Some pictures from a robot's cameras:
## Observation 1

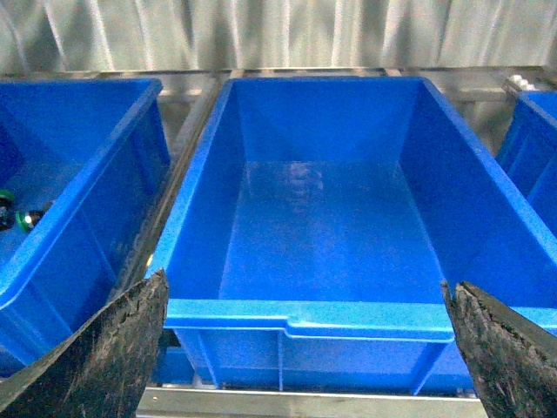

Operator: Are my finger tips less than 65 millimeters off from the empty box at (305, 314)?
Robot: Nope
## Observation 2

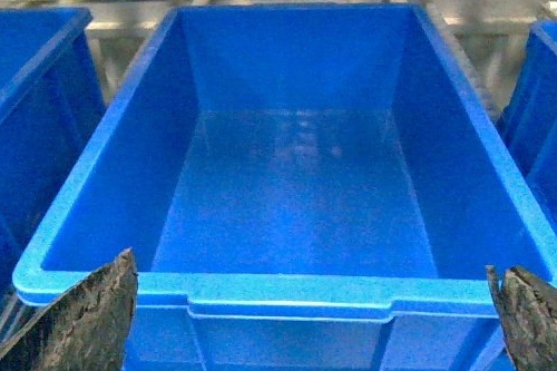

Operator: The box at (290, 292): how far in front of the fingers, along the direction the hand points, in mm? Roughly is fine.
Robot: 118
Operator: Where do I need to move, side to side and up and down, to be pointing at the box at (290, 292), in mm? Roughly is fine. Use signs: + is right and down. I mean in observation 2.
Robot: -2, +120
